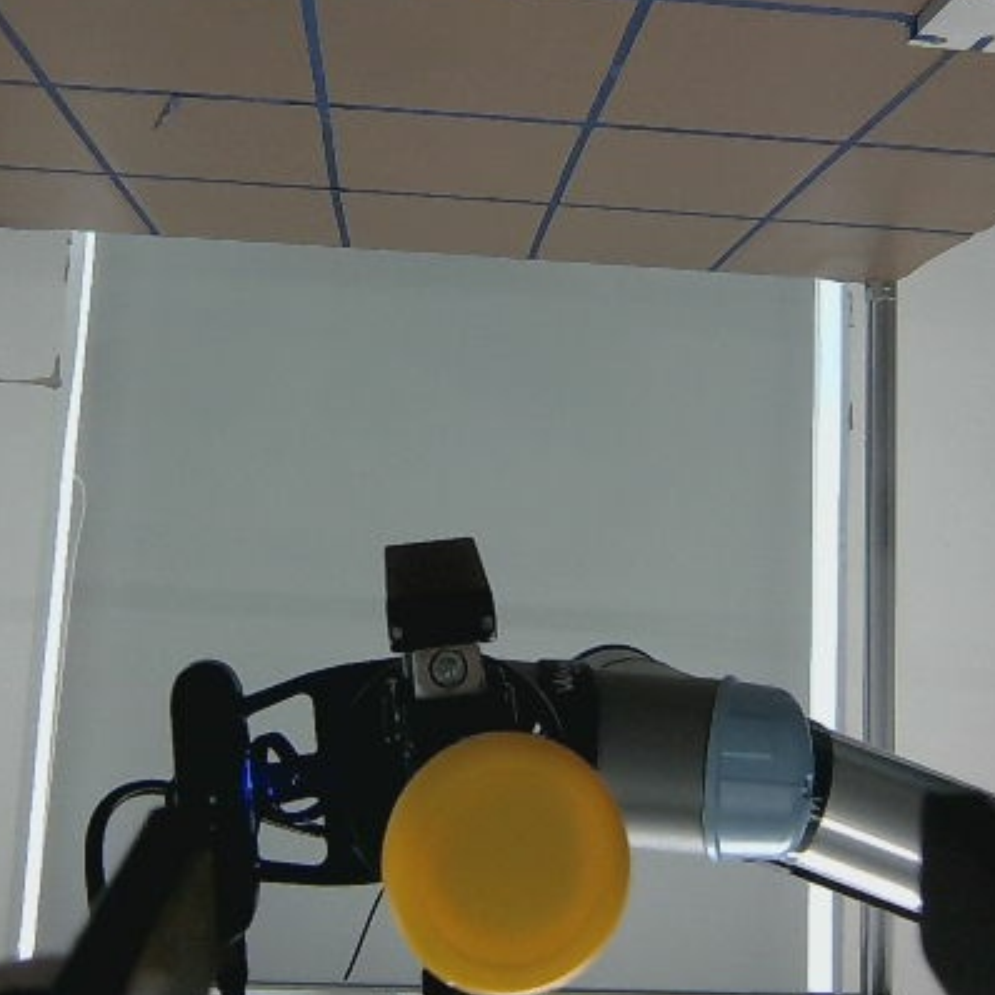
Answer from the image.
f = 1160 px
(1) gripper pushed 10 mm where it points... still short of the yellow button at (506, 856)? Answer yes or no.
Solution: yes
